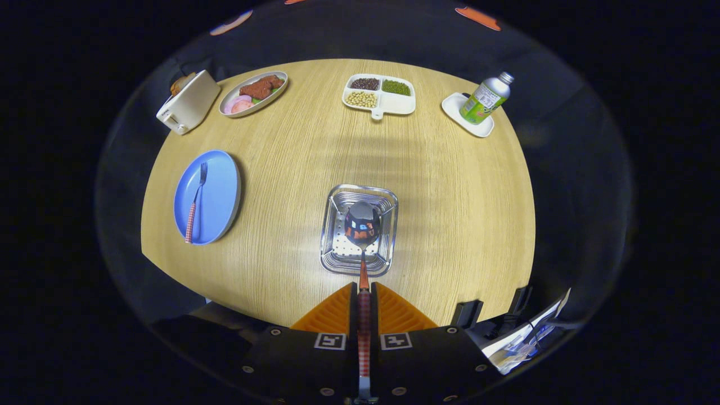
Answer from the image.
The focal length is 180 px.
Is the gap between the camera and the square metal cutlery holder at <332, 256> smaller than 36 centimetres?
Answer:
yes
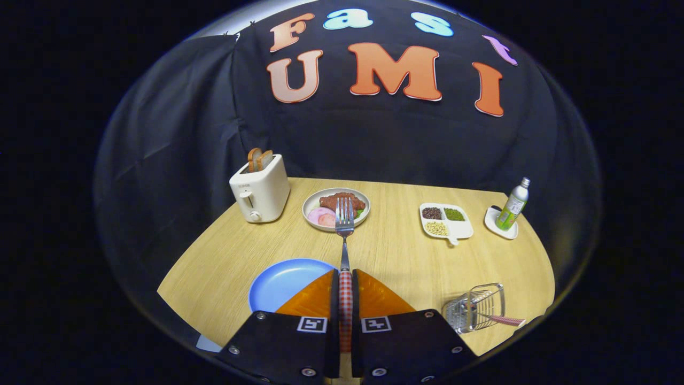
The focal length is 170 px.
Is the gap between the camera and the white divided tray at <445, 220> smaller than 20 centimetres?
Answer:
no
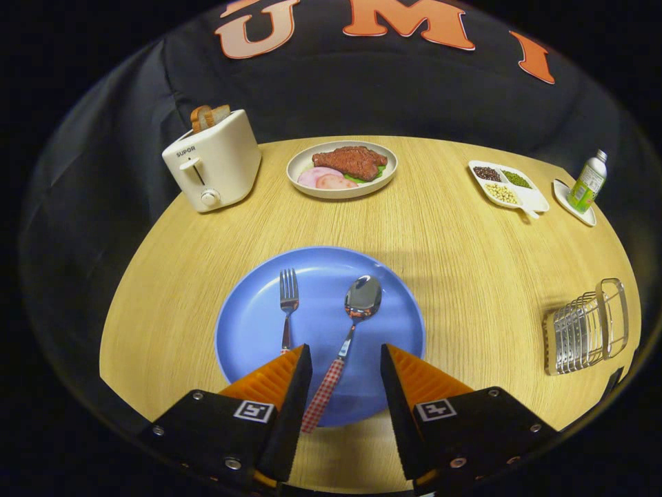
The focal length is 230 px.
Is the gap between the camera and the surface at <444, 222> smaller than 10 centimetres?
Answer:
no
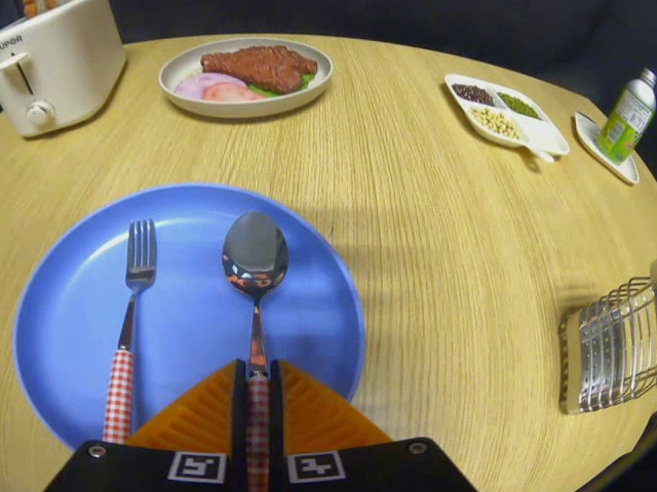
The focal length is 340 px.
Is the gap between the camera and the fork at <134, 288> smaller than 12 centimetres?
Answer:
no
